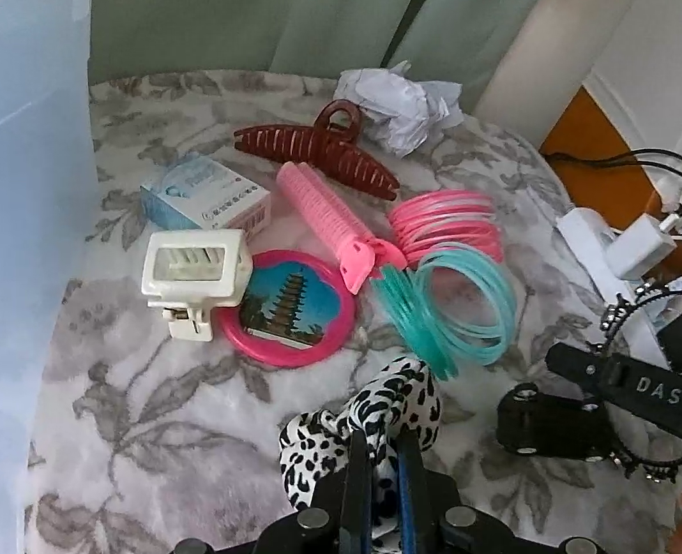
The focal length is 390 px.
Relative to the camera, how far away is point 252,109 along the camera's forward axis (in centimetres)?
33.2

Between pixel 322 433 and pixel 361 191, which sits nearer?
pixel 322 433

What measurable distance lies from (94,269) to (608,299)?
36.6cm

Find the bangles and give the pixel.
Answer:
(463, 309)

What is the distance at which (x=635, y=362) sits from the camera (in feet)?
0.40

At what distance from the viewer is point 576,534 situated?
0.15 meters

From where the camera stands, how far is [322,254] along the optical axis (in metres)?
0.23

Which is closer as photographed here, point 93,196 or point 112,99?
point 93,196

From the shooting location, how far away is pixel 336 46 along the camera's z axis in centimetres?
34.0

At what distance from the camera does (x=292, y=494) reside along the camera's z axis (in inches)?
5.01

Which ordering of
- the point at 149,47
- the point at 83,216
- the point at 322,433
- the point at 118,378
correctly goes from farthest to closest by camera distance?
the point at 149,47, the point at 83,216, the point at 118,378, the point at 322,433

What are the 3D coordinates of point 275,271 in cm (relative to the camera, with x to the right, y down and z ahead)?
(-3.6, -0.3, 21.7)

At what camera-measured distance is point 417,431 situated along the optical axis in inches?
4.91

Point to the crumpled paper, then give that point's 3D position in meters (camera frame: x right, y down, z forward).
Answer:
(399, 100), at (0.040, -0.133, 0.272)

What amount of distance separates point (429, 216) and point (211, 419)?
0.486 feet

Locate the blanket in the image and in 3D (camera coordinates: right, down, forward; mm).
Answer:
(176,413), at (-75, 58, 158)

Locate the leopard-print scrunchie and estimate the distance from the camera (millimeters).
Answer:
[364, 424], 114 millimeters

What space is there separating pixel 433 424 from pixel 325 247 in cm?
13.4

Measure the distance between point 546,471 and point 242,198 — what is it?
0.735ft

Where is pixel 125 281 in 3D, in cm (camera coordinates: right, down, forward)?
(-12.0, -0.2, 19.6)

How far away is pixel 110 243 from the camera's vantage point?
0.689 feet
